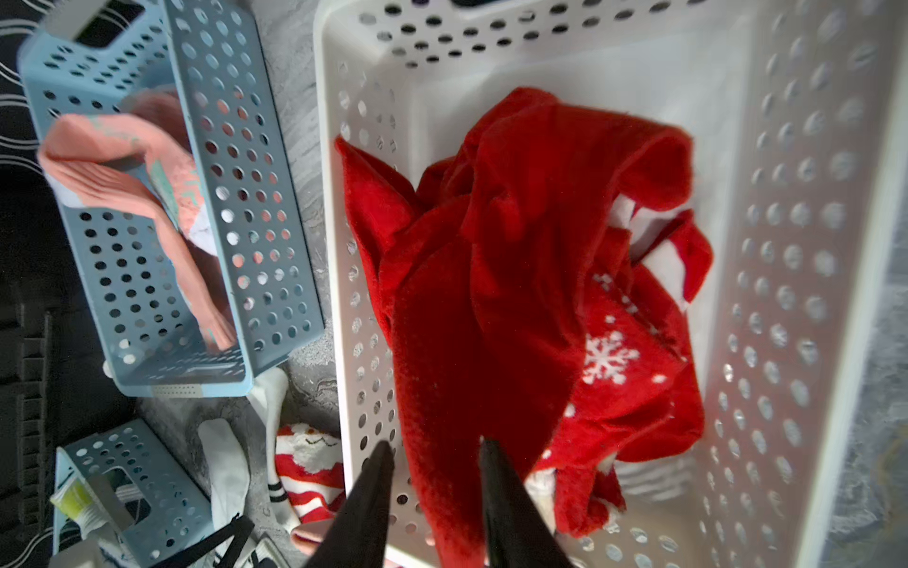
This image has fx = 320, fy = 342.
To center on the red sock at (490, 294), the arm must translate right.
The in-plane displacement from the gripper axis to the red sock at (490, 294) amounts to 1.9 centimeters to the right and 2.5 centimeters up.
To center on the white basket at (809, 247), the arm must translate right.
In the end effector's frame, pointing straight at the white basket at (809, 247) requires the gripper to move up.
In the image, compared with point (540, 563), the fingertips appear higher.
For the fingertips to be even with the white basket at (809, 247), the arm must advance 4.5 centimeters.
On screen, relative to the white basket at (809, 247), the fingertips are lower.
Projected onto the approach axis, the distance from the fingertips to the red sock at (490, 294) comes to 5.0 centimeters.
